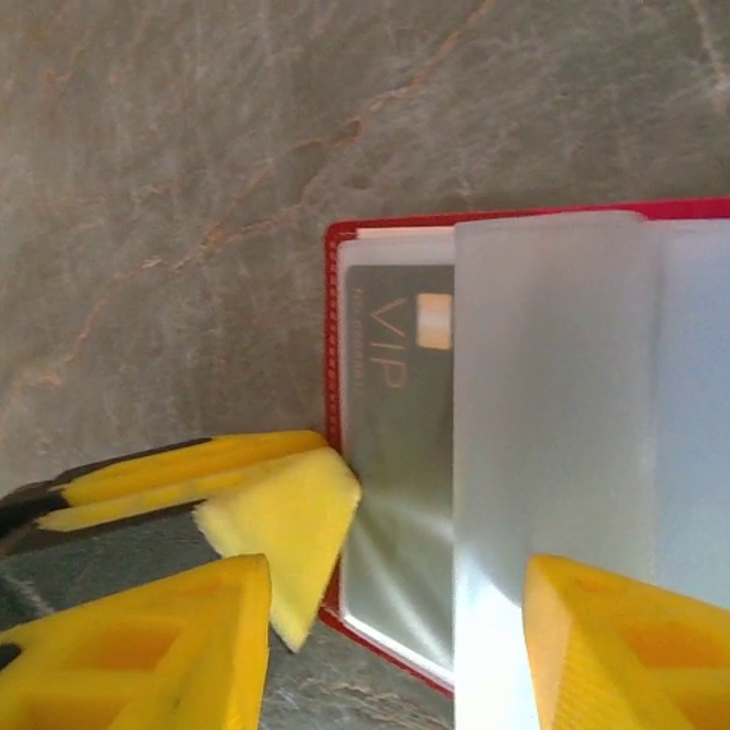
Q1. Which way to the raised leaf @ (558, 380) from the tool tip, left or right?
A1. right

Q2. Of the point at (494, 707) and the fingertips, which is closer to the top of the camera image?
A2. the fingertips

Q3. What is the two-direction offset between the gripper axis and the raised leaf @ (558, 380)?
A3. right by 0.026 m / up by 0.027 m

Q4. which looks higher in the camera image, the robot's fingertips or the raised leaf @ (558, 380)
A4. the raised leaf @ (558, 380)

